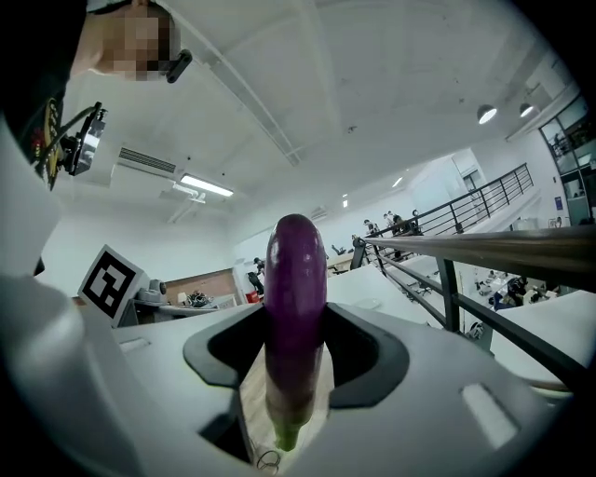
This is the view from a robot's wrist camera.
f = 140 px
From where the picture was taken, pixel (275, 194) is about 3816 millimeters away.
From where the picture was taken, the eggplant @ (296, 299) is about 92 millimeters away.
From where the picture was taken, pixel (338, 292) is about 1052 millimeters away.
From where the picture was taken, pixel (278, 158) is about 3174 millimeters away.
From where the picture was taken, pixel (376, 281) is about 924 millimeters away.
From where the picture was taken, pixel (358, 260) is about 2074 millimeters away.
